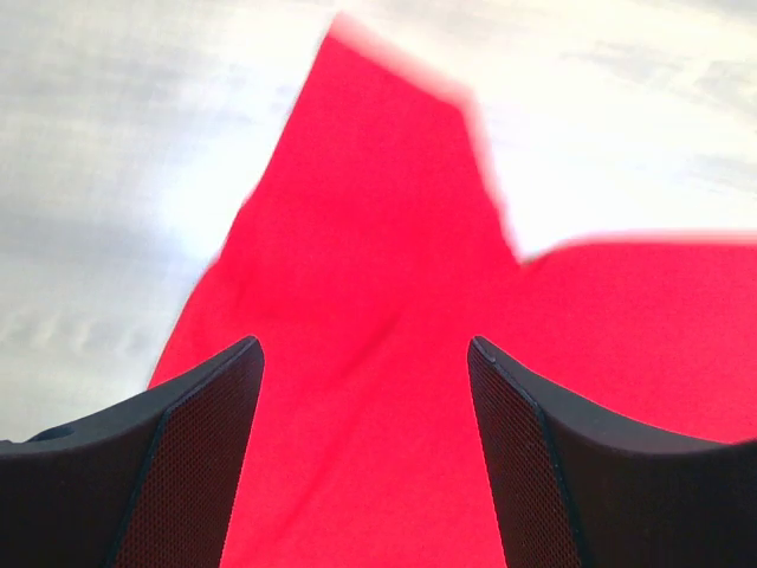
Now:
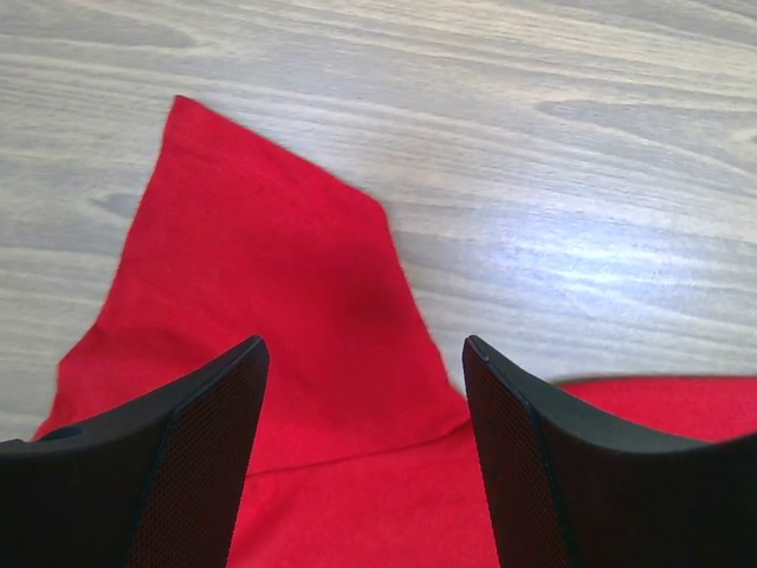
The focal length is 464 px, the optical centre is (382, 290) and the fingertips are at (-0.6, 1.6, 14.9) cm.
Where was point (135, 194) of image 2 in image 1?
[287, 106]
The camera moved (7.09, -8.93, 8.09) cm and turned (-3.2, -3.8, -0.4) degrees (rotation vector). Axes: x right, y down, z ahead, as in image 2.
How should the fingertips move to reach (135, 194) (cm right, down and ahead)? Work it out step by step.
Match in image 1: (287, 106)
Lens distortion: small
With the camera's turn undone = (287, 106) rotated by (3.2, 3.8, 0.4) degrees = (318, 77)
Shift in x = 318 − 135 = 183 px
Pixels from centre = 318 − 382 = -64 px
Depth = (focal length × move right − pixels from centre × move ahead) / shift = (464 × 7.09 − (-64) × 8.09) / 183 = (3289.76 − (-517.76)) / 183 = 3807.52 / 183 = 20.8 cm
Right of the camera = (x − centre x) × depth / focal length = (135 − 382) × 20.8 / 464 = -11.1 cm
Down from the camera = (y − centre y) × depth / focal length = (194 − 290) × 20.8 / 464 = -4.3 cm
From the fingertips = (right, down, depth) − fingertips = (-11.1, -4.3, 20.8) − (-0.6, 1.6, 14.9) = (-10.5, -5.9, 5.9) cm
Would the fingertips close on that exact spot? no
